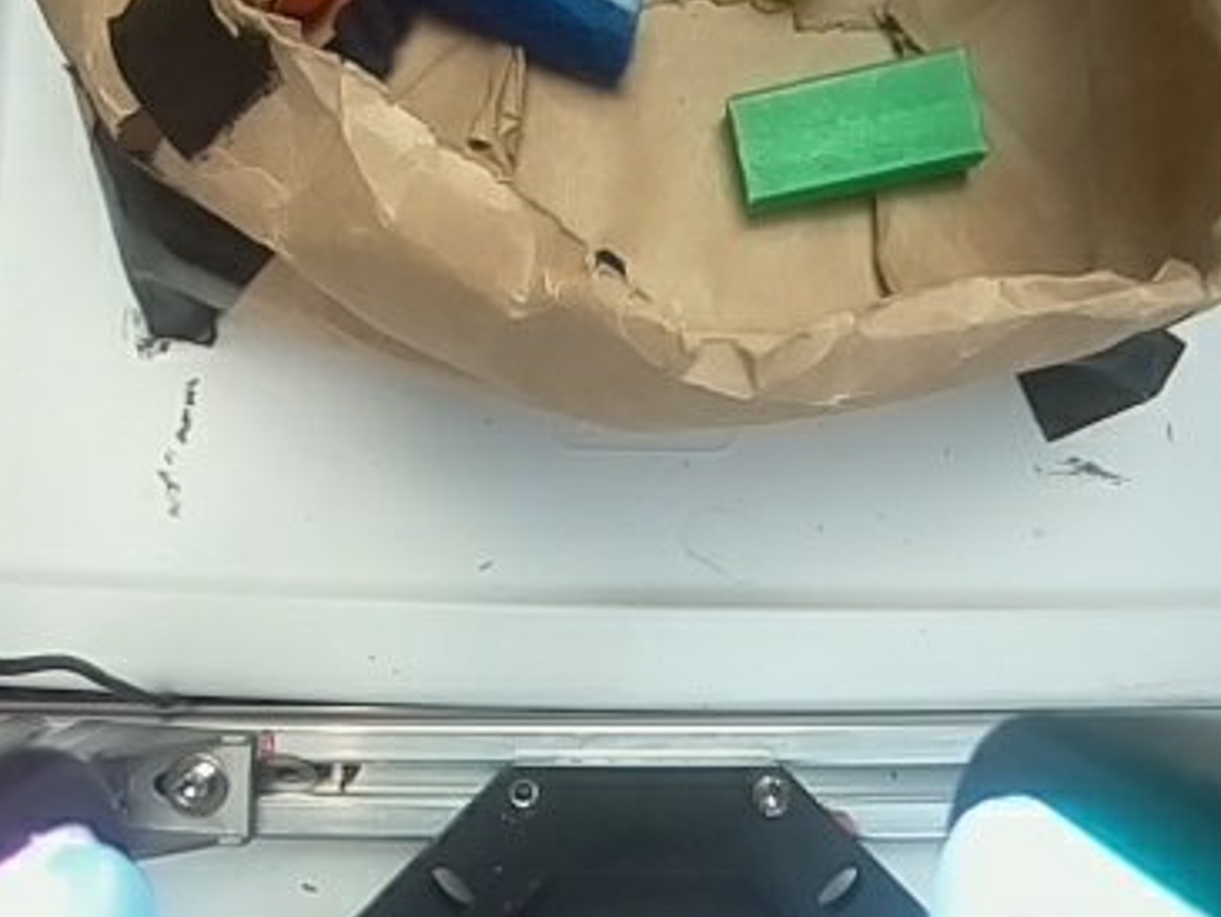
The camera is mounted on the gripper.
Give me the longest visible dimension of the green block. Round it.
=> 6 centimeters
Check whether the width of the green block is under 1.3 centimeters. Return a boolean.
=> false
Looking at this photo, what's the depth of the green block? Round it.
=> 27 centimeters
Depth-wise, which is further back, the white worktop or the paper bag?
=> the white worktop
